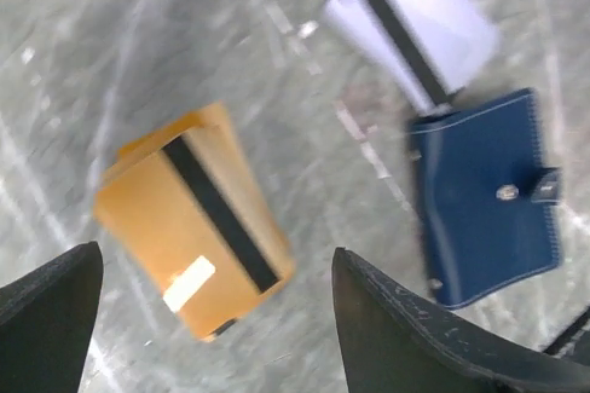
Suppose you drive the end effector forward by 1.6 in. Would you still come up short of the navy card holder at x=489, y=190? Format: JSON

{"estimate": true}

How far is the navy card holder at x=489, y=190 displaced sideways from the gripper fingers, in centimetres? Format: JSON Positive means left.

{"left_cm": -13.9}

